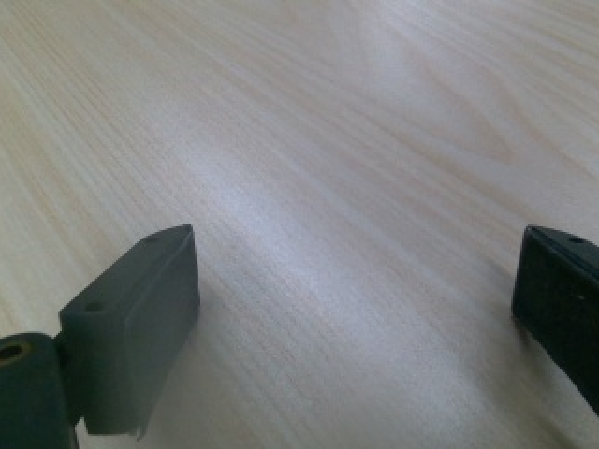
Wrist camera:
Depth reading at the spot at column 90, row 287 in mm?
67
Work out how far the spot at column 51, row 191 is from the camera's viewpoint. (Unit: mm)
126
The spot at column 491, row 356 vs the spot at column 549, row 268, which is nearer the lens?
spot at column 549, row 268
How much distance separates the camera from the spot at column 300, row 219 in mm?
116
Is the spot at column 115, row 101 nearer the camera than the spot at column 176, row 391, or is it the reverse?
spot at column 176, row 391
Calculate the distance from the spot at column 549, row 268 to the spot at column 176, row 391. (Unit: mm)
84
